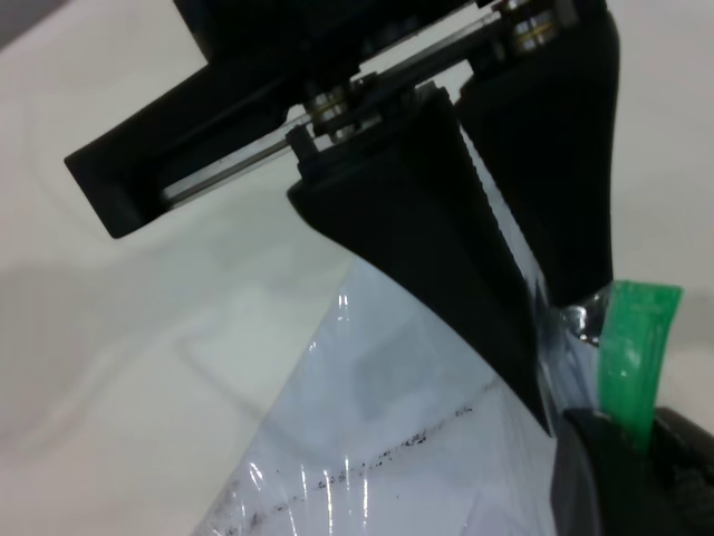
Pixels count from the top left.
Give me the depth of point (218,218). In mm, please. 379 mm
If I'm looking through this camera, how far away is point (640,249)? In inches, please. 12.0 in
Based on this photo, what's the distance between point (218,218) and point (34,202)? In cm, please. 13.4 cm
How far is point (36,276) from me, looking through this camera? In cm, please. 40.2 cm
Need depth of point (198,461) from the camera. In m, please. 0.319 m
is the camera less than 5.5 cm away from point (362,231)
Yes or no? no
